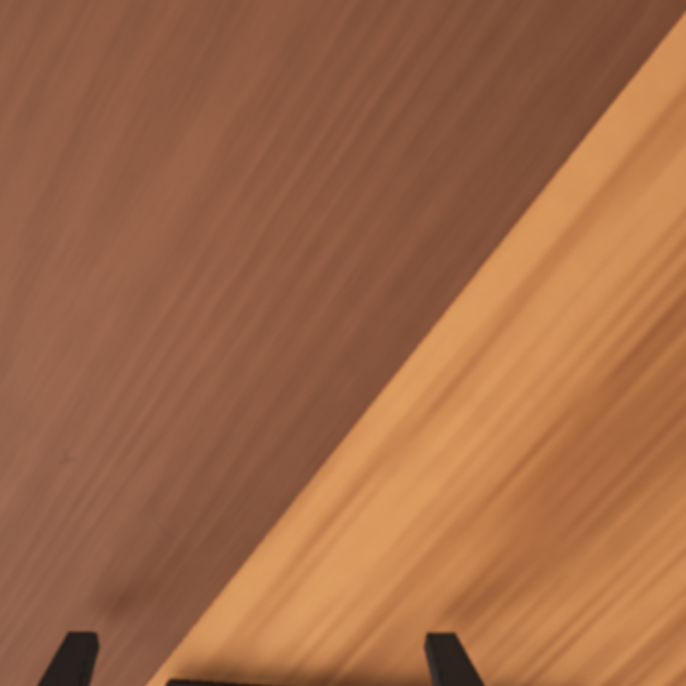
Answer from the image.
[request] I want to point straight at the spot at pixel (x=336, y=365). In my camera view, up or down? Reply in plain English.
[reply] To face the spot at pixel (x=336, y=365) head-on, the arm should shift in its camera frame up.
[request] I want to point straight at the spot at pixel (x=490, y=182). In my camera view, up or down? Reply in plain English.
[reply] To face the spot at pixel (x=490, y=182) head-on, the arm should shift in its camera frame up.
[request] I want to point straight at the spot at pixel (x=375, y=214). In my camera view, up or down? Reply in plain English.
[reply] To face the spot at pixel (x=375, y=214) head-on, the arm should shift in its camera frame up.
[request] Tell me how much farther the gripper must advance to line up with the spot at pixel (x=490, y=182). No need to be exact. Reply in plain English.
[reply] For the fingertips to be even with the spot at pixel (x=490, y=182), the arm must advance 2cm.
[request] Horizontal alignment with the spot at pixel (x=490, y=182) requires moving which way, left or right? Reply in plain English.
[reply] In this image, the spot at pixel (x=490, y=182) sits on the gripper's right.
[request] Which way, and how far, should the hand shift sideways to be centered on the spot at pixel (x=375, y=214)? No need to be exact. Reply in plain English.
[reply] Taken left-right from the claw, the spot at pixel (x=375, y=214) is located 2cm right.
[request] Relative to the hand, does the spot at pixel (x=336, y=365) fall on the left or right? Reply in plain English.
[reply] To grasp the spot at pixel (x=336, y=365), the jaws have to slide right.
